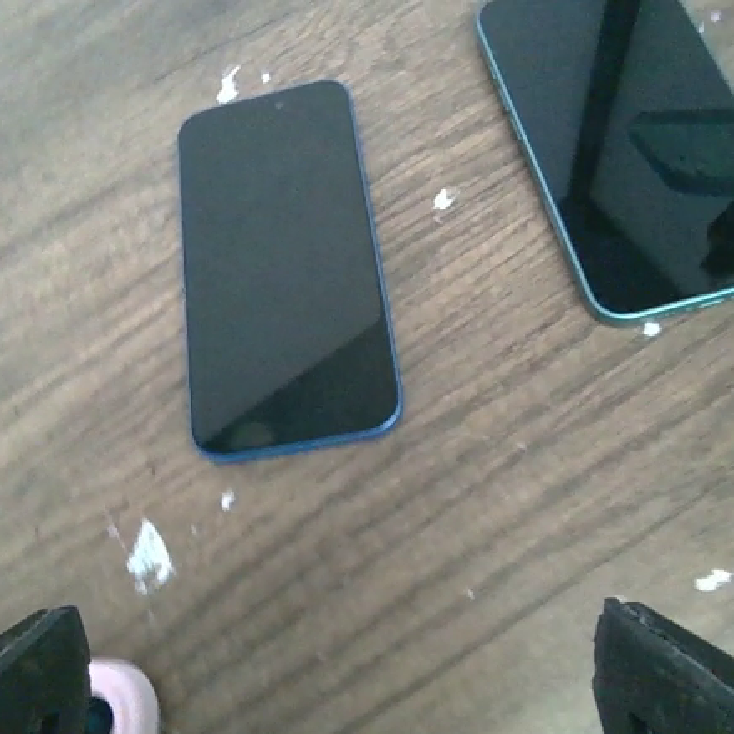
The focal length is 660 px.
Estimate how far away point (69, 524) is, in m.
0.221
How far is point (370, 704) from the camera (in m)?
0.185
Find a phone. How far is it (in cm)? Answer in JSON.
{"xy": [293, 372], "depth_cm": 21.8}
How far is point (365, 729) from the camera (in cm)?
18.3
